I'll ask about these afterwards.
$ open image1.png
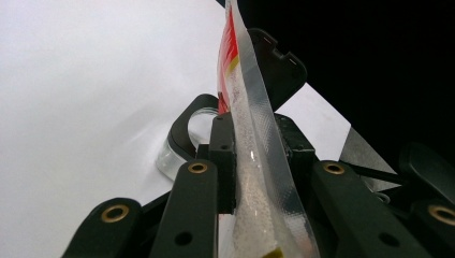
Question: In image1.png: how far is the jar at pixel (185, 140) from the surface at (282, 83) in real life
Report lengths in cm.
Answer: 10.2 cm

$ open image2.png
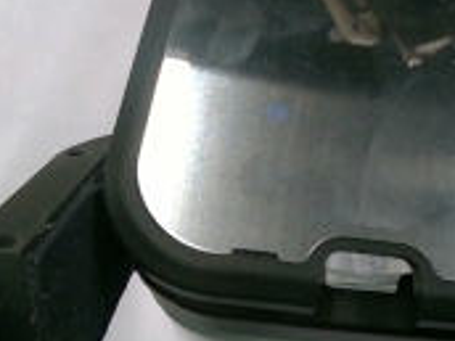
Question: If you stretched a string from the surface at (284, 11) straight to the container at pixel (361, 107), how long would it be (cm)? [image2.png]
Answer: 1.9 cm

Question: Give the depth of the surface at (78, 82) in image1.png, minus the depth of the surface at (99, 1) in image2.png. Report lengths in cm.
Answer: 6.7 cm

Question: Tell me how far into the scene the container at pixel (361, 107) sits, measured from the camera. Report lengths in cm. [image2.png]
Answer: 7.7 cm

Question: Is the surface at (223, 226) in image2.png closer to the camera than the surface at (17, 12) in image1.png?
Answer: yep

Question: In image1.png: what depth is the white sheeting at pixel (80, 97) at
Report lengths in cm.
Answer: 26.8 cm

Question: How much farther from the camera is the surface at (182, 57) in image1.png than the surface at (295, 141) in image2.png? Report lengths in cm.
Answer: 28.5 cm

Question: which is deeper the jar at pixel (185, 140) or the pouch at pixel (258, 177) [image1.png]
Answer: the jar

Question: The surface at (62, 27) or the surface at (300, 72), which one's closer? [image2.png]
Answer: the surface at (300, 72)

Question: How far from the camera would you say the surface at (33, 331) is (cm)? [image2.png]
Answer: 7.3 cm

